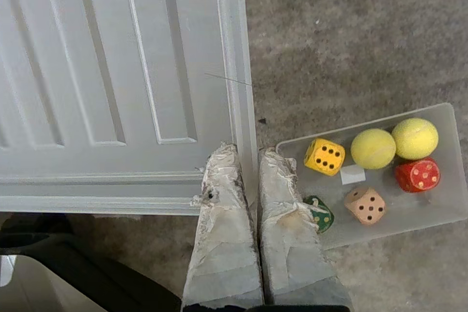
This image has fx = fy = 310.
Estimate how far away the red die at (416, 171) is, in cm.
50.0
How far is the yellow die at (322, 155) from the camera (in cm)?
47.3
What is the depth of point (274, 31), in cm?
53.6
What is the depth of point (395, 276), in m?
0.57
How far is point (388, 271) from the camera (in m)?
0.57
